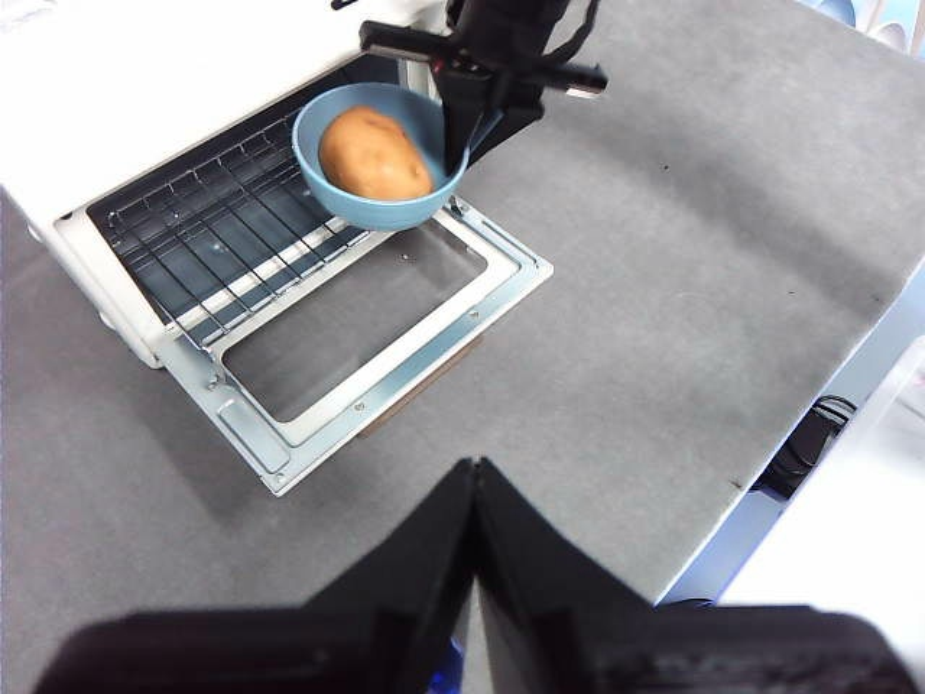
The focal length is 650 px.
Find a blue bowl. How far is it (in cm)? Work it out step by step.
Pixel: (379, 214)
Endpoints: (338, 89), (421, 223)
Size in pixels = sqrt((421 - 338)**2 + (223 - 89)**2) = 158 px
Actual size ~ 11.9 cm
Distance = focal length * actual size / size in pixels = 650 * 11.9 / 158 = 49.0 cm
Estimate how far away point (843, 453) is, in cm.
53.0
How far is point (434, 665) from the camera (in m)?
0.084
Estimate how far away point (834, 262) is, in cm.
63.5
